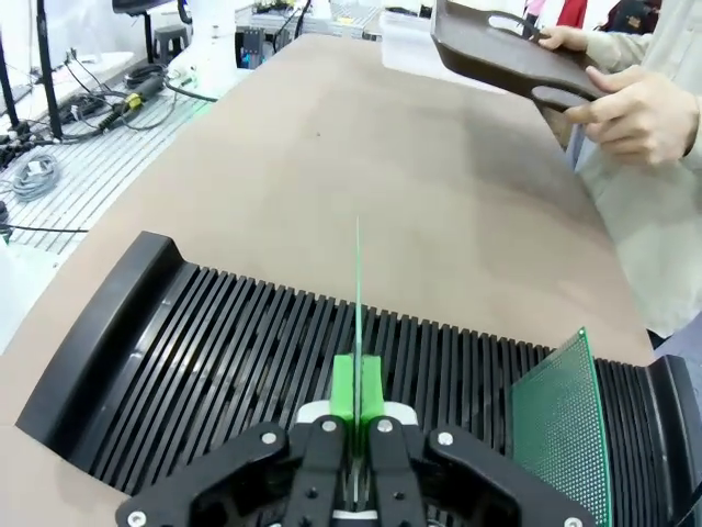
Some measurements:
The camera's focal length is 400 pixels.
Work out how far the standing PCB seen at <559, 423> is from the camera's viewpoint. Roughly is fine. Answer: roughly 19 centimeters
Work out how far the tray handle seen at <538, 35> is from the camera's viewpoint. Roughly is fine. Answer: roughly 54 centimeters
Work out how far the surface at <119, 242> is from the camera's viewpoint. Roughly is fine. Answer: roughly 33 centimeters
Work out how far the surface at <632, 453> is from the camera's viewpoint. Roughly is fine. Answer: roughly 22 centimeters
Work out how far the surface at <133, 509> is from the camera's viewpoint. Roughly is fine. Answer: roughly 7 centimeters
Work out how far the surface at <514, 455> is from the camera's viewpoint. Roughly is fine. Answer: roughly 22 centimeters
